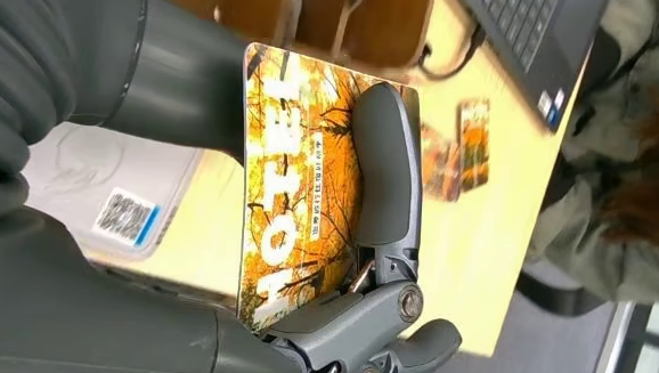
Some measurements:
pixel (603,246) farther than pixel (574,75) by: 0.209 m
pixel (579,250) depth value: 0.804 m
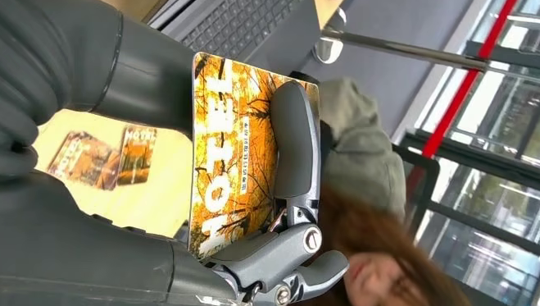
pixel (323,4) farther than pixel (79,150) by: 0.299 m
pixel (109,143) depth value: 0.479 m
